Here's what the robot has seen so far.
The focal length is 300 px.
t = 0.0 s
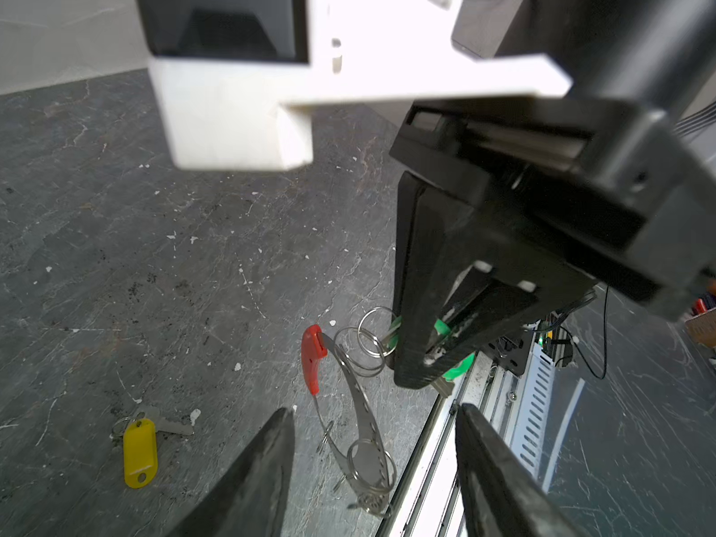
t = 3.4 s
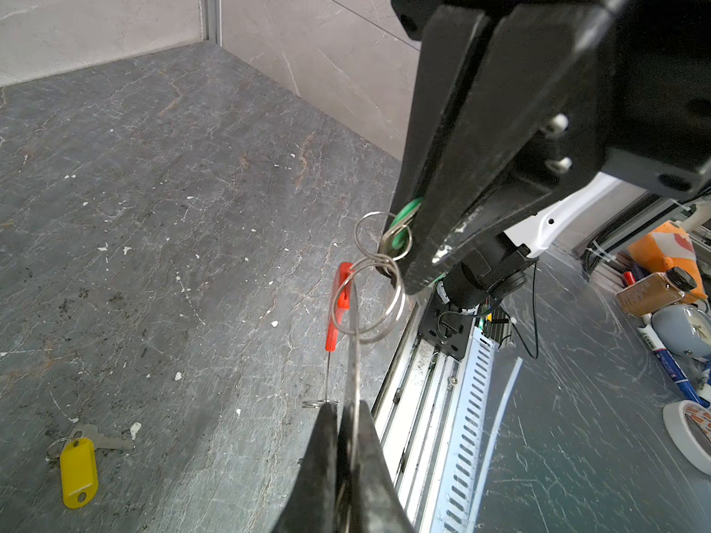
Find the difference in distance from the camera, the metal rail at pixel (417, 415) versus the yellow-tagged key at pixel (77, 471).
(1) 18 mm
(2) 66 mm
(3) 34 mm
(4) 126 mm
(4) 126 mm
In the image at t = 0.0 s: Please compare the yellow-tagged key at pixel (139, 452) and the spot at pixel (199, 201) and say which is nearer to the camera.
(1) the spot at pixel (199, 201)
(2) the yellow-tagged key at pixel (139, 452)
(2) the yellow-tagged key at pixel (139, 452)
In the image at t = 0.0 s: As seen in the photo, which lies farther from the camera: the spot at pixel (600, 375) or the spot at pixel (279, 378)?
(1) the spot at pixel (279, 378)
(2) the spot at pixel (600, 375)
(2) the spot at pixel (600, 375)
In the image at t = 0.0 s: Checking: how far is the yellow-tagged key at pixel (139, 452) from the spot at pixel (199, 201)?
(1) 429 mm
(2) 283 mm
(2) 283 mm
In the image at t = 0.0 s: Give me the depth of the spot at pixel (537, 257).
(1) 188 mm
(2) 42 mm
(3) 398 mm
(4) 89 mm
(4) 89 mm
